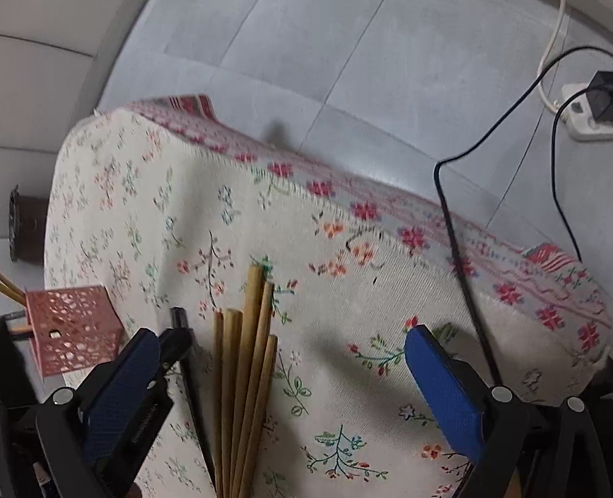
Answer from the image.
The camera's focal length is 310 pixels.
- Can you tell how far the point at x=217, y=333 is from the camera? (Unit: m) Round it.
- approximately 0.20 m
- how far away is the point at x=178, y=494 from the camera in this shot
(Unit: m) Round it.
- approximately 0.25 m
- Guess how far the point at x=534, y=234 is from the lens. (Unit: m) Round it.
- approximately 0.31 m
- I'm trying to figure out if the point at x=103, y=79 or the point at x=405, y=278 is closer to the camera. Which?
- the point at x=405, y=278
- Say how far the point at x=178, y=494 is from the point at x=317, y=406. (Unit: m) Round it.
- approximately 0.27 m
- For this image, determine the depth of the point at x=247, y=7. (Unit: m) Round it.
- approximately 0.51 m
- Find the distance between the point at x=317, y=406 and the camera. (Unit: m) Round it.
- approximately 0.16 m
